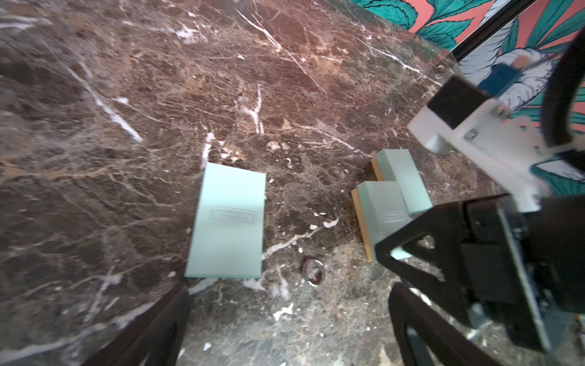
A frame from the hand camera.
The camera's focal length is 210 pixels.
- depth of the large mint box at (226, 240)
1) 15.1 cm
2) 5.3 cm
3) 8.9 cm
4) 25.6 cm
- 1
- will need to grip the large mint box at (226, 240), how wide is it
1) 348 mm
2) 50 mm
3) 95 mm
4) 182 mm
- 2
